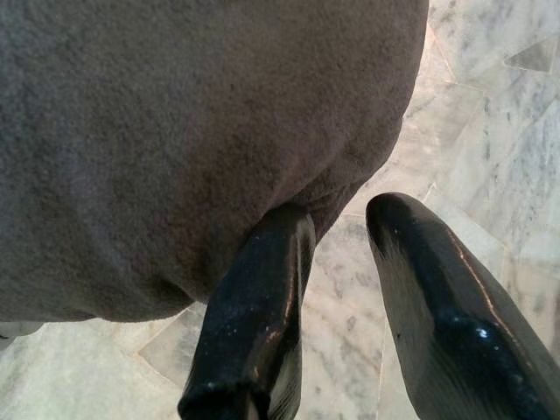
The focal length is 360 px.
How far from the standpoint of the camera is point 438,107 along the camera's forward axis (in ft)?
2.65

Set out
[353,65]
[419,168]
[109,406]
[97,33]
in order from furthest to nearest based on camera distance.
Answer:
[419,168] > [109,406] > [353,65] > [97,33]

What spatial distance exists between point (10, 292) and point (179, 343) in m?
0.59

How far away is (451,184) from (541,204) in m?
0.29

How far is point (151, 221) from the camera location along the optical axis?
69mm

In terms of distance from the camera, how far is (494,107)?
0.86 metres

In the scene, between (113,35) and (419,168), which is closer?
(113,35)

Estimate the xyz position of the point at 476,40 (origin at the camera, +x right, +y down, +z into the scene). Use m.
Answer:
(0.464, -0.396, 0.839)

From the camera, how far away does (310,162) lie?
8.6cm

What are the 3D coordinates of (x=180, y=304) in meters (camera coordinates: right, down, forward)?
(-0.025, 0.024, 0.088)

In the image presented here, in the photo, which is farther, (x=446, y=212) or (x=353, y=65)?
(x=446, y=212)

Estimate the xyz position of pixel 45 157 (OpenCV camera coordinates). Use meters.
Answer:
(-0.043, -0.009, 0.063)

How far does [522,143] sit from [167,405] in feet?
3.26

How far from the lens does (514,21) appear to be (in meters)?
0.88

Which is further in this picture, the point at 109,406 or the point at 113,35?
the point at 109,406

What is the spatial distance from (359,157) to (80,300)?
81 millimetres

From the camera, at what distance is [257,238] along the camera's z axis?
67mm

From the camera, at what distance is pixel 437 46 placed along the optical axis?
801mm

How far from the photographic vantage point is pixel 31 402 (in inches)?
21.85

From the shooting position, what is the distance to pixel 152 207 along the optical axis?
68mm

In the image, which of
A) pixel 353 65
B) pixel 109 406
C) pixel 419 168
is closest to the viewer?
pixel 353 65

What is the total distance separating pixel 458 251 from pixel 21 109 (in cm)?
8.2
